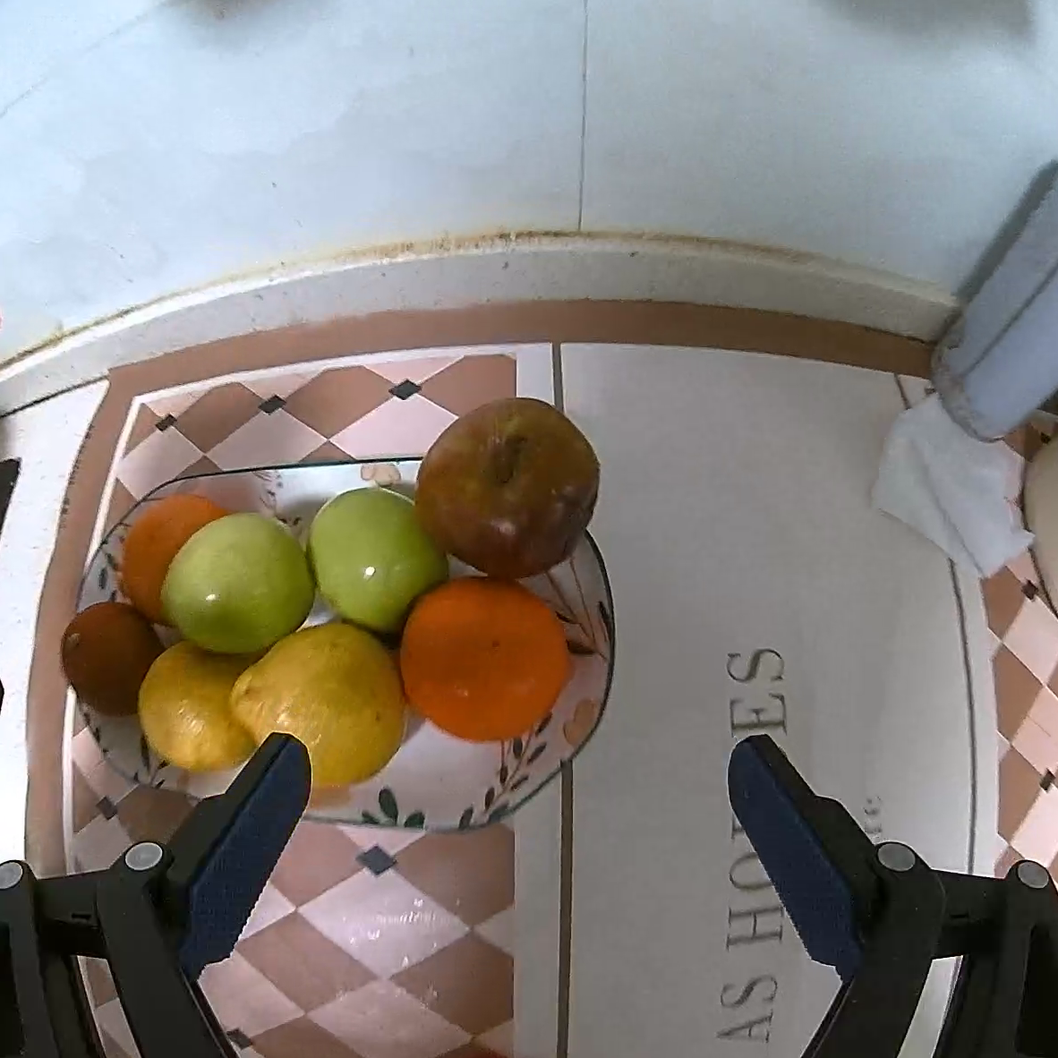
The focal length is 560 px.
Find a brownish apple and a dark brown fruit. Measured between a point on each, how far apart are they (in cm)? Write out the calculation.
Brownish apple: at (507, 489), depth ≈ 17.4 cm
Dark brown fruit: at (109, 653), depth ≈ 19.1 cm
Offset in the image plane ≈ 18.3 cm
Depth offset = 19.1 − 17.4 = 1.7 cm
Total distance = √(offset in the image plane² + depth offset²) = √(18.3² + 1.7²) = 18.4 cm
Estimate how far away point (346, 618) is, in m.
0.202
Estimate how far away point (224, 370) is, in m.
0.296
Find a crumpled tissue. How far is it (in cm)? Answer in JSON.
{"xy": [951, 489], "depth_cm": 23.8}
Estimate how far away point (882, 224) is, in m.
0.212
